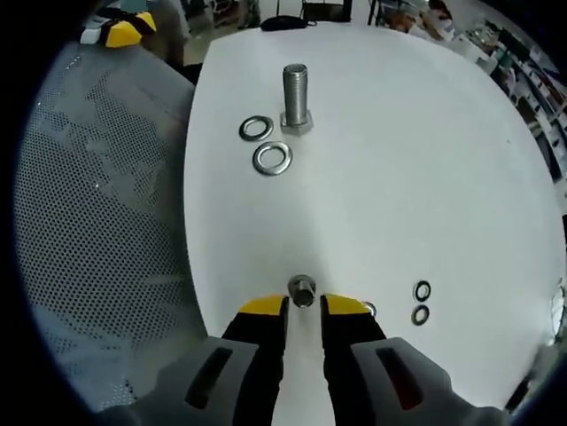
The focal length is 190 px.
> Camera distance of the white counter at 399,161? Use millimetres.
Roughly 164 millimetres.
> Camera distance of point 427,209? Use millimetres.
Roughly 149 millimetres.
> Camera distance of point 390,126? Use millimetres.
Roughly 178 millimetres.
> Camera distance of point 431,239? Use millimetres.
Roughly 140 millimetres.
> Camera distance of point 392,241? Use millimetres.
Roughly 141 millimetres.
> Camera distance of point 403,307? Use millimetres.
Roughly 124 millimetres.
